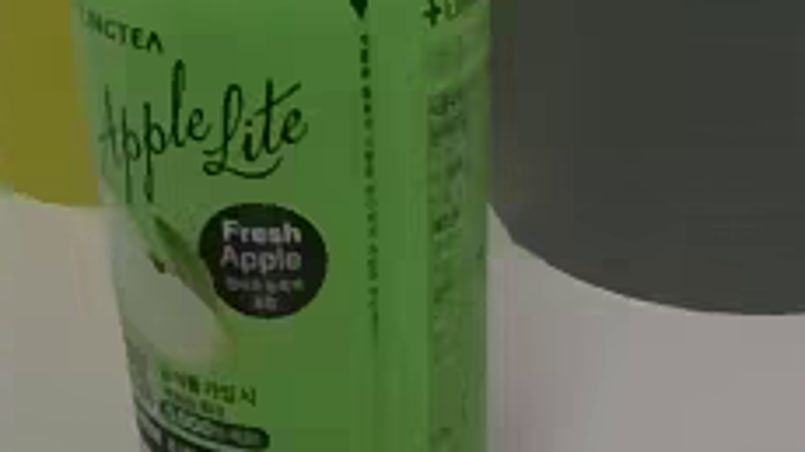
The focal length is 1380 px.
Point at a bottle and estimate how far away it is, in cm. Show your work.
Position in the image: (285, 194)
Edges: (96, 164), (488, 164)
Apparent size = 488 - 96 = 392 px
Physical size ≈ 6.0 cm
Distance from the camera = focal length · physical size / apparent size = 1380 · 6.0 / 392 = 21.1 cm
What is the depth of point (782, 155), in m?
0.368
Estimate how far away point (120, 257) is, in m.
0.217
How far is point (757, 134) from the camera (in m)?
0.365
